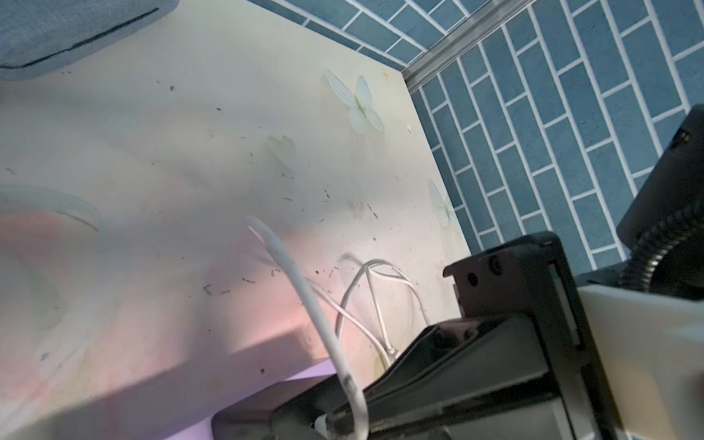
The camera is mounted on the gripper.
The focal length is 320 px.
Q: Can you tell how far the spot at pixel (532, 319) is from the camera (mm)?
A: 104 millimetres
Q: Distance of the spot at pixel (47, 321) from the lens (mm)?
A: 139 millimetres
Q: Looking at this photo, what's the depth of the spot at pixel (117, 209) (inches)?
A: 7.0 inches
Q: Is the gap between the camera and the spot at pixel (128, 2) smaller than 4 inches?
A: No
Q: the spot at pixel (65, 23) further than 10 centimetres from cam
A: Yes
